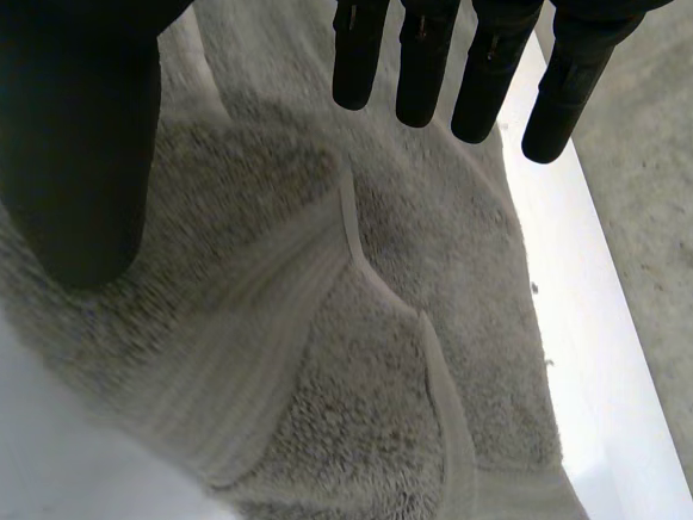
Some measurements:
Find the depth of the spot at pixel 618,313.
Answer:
about 46.4 centimetres
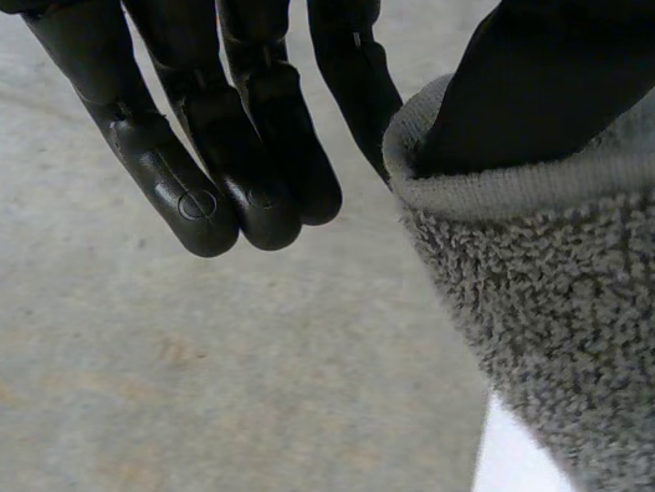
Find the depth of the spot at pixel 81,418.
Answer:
about 55.8 centimetres
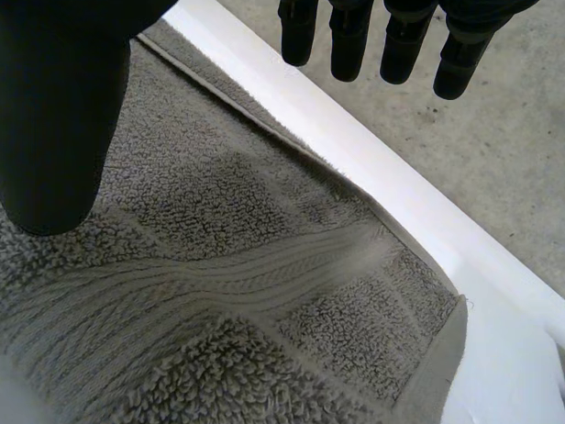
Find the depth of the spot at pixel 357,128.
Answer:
about 51.5 centimetres
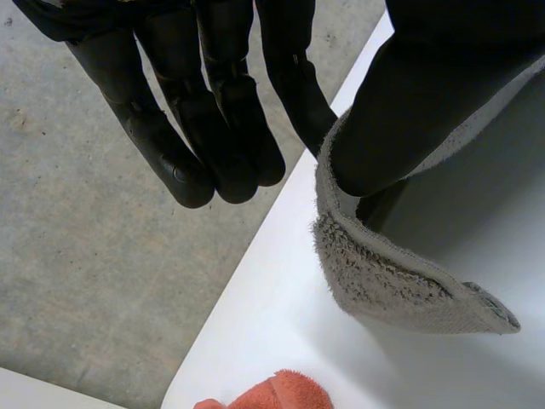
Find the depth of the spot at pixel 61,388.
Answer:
about 49.8 centimetres
